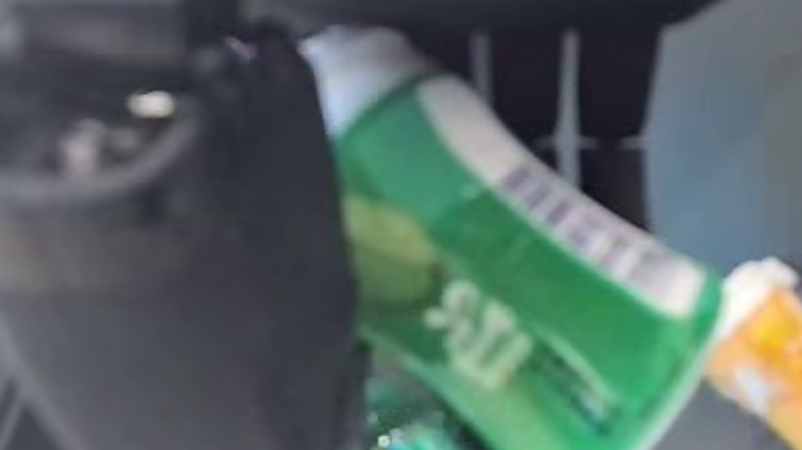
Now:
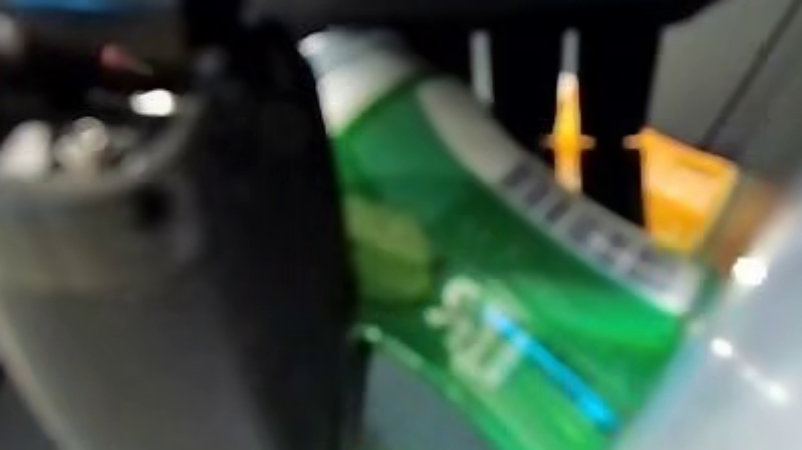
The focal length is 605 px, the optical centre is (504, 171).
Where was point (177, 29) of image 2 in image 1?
on the gripper
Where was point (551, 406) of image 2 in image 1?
moved
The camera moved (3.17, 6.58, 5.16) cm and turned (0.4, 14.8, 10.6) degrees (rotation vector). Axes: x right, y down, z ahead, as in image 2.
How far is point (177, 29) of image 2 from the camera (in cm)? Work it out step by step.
Match in image 1: it moves with the camera, so can't triangulate
Depth ≈ 5.9 cm
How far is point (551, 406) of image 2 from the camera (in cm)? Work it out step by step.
Match in image 1: it moved, so can't triangulate
Depth ≈ 8.8 cm
